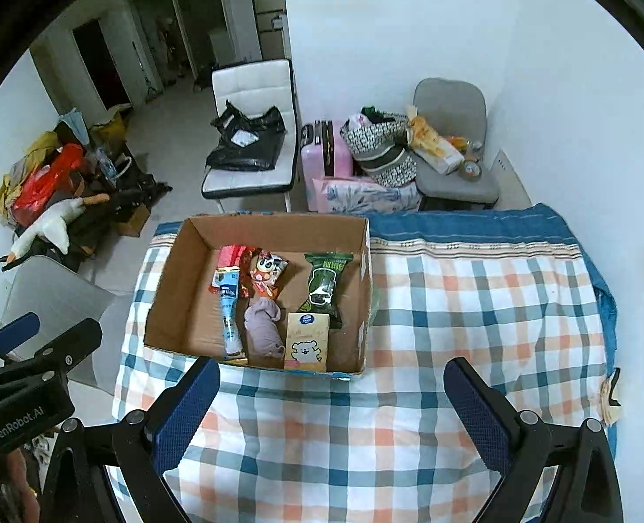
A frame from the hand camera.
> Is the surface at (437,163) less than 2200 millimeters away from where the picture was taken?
Yep.
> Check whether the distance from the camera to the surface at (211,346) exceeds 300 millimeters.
Yep.
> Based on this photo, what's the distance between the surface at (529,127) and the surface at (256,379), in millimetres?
Somewhere around 1208 millimeters.
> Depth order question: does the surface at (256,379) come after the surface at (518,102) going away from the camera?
Nope.
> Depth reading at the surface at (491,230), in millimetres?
Looks like 522 millimeters.
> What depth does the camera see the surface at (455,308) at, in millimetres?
Somewhere near 443 millimeters.
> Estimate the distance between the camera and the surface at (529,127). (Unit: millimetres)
724 millimeters from the camera.
